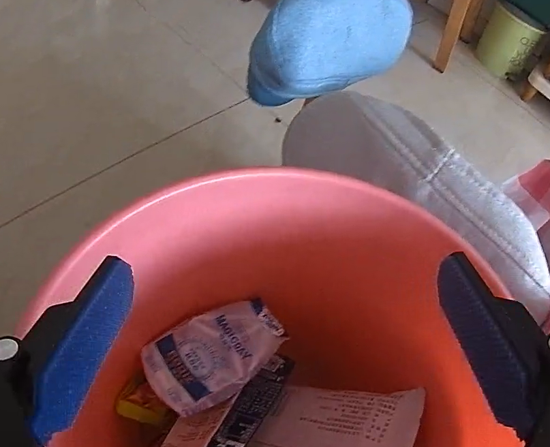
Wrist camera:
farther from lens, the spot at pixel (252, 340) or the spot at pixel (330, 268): The spot at pixel (252, 340)
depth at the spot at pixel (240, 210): 0.194 m
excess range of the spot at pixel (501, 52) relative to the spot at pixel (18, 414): 1.175 m
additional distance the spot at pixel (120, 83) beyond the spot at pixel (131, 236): 0.764 m
